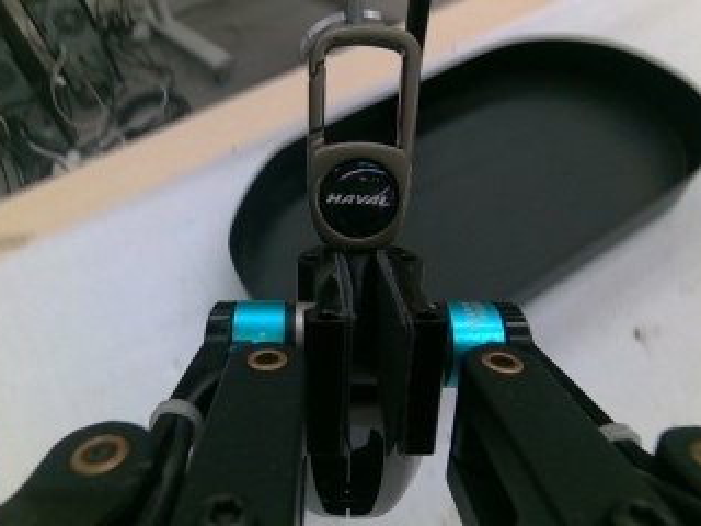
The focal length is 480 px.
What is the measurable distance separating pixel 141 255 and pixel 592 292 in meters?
0.259

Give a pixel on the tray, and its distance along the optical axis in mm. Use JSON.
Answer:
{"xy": [548, 165], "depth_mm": 314}

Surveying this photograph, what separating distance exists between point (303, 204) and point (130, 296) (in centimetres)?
11.9

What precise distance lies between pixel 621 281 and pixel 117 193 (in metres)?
0.333

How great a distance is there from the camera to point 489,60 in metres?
0.343

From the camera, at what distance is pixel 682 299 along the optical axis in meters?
0.256

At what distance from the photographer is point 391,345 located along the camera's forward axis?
82 millimetres

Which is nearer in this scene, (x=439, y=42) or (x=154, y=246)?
(x=154, y=246)

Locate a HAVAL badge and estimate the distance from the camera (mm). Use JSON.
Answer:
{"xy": [360, 198], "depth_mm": 84}

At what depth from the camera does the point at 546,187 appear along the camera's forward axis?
0.302 meters

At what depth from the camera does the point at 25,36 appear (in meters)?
1.283

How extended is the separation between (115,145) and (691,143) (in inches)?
57.50

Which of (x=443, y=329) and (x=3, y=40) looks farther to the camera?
(x=3, y=40)

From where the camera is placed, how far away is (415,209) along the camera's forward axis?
0.298 metres

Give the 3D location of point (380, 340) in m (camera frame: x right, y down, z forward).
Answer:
(0.005, 0.014, 0.087)

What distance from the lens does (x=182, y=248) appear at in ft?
0.945

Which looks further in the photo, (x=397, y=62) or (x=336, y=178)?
(x=397, y=62)

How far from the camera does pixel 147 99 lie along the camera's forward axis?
1531mm

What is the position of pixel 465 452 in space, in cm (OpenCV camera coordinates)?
(1.8, 2.9, 7.5)
